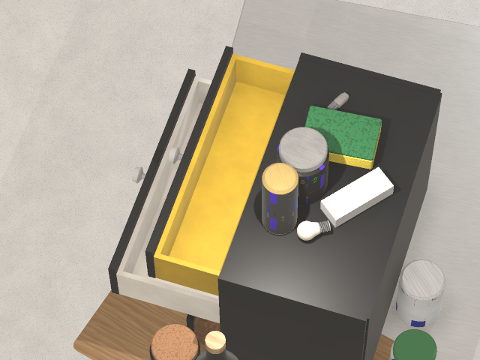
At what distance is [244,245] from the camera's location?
287.5 centimetres

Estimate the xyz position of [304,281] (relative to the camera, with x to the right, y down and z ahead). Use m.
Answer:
(0.096, 0.151, 2.844)

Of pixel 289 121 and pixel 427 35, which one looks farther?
pixel 427 35

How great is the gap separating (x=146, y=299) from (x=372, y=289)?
40.3cm

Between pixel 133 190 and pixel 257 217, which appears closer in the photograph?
pixel 257 217

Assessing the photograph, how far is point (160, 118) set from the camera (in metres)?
4.18

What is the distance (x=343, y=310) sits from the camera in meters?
2.82

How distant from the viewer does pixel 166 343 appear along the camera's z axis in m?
2.98

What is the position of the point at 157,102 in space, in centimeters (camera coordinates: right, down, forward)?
(-18.0, -17.0, 419.9)

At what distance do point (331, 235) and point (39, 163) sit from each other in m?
1.37

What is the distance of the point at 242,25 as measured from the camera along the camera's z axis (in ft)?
11.29

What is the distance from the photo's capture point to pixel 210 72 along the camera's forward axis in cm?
423.5

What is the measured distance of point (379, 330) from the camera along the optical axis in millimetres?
3091

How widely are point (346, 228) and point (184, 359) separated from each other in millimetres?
330

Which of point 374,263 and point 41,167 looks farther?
point 41,167

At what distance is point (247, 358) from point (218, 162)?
319 mm

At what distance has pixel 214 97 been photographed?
3.03 meters
